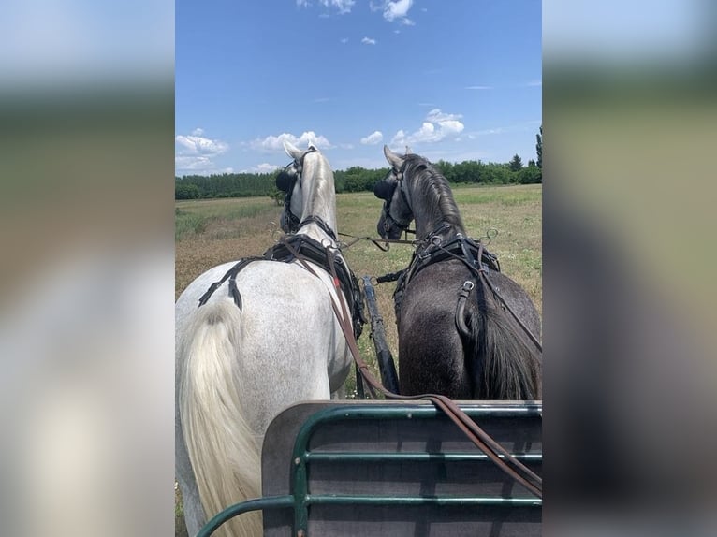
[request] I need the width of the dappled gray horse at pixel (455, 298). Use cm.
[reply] Roughly 59.2 centimetres.
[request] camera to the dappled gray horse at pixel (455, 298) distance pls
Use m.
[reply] 3.218 metres.
